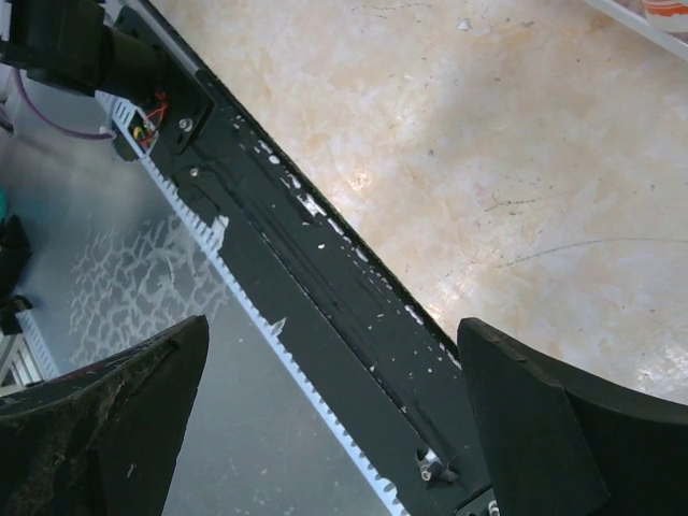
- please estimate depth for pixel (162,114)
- 0.453 m
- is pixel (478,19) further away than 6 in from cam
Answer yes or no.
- Yes
